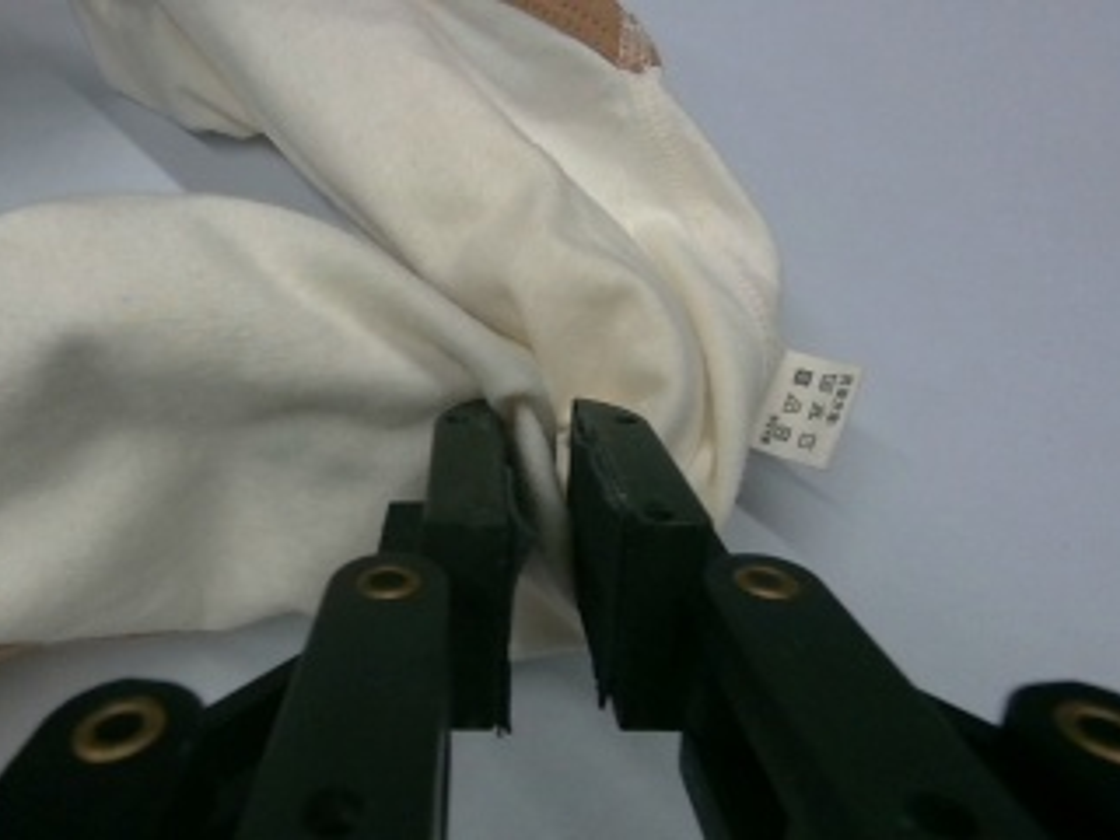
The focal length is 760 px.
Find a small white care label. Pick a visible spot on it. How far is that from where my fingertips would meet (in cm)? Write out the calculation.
Where the fingertips would meet: pixel (531, 463), depth ≈ 11.2 cm
Small white care label: pixel (806, 411), depth ≈ 10.9 cm
Ahead = object depth - fingertip depth = 10.9 - 11.2 = -0.3 cm
Right of the fingertips ≈ 3.9 cm
Down from the fingertips ≈ -0.8 cm
Straight-line distance = √(ahead² + right² + down²) = √((-0.3)² + 3.9² + (-0.8)²) = 4.0 cm
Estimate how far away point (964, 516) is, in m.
0.143
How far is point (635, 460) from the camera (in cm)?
8.3
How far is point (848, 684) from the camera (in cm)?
5.6
